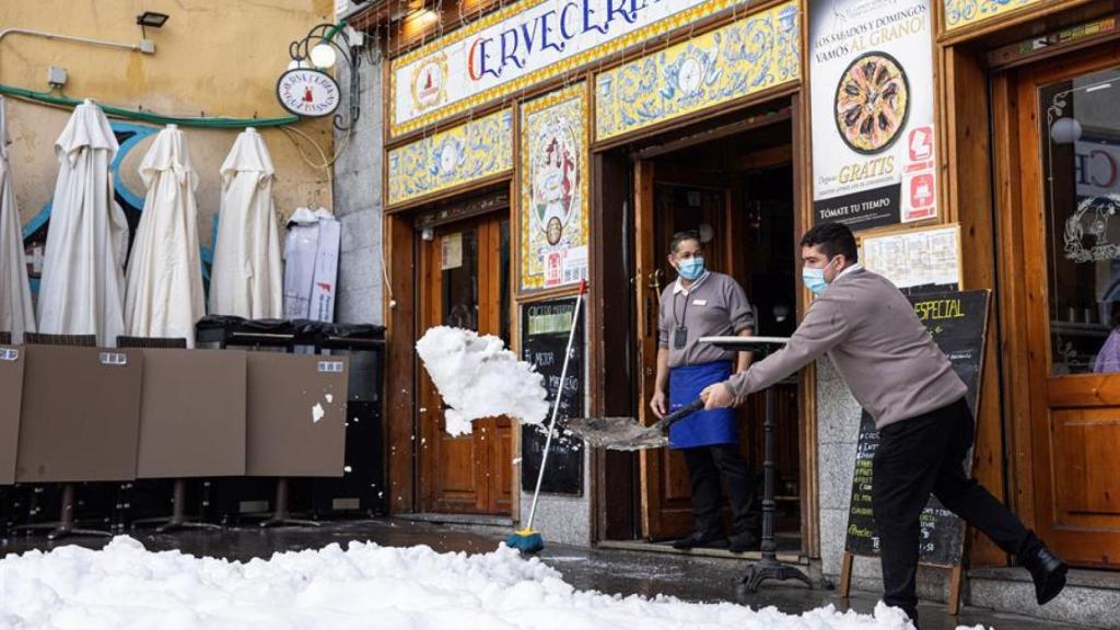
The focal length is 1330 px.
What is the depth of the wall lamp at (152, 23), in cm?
1272.7
